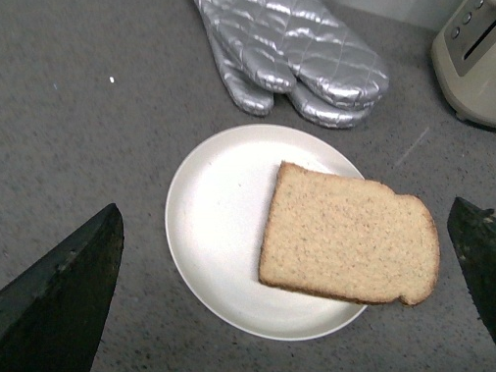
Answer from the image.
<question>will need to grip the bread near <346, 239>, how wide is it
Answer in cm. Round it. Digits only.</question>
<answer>14</answer>
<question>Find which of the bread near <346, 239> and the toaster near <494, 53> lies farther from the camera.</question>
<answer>toaster</answer>
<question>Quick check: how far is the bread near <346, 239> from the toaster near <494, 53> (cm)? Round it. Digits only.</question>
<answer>26</answer>
